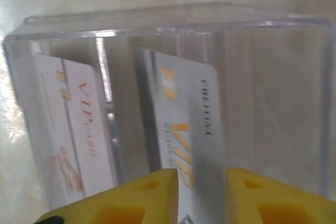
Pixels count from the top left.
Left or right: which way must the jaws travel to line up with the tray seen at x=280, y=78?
Right
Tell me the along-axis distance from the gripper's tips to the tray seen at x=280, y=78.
Around 6.7 cm
